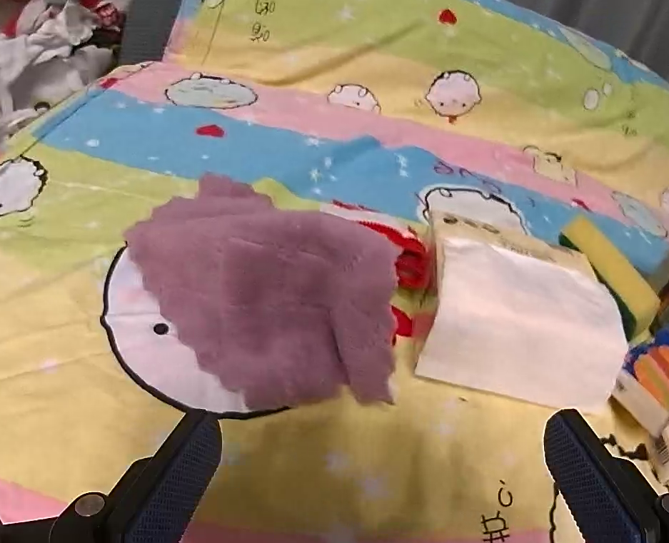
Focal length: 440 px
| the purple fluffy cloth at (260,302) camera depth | 0.210m |
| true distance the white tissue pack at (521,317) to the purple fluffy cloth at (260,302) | 0.129m |
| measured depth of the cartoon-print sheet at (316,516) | 0.159m |
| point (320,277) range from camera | 0.201m |
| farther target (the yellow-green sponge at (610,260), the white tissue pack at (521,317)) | the yellow-green sponge |
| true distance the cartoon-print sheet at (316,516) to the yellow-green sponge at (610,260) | 0.254m |
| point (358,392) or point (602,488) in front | point (602,488) |
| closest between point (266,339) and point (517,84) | point (266,339) |
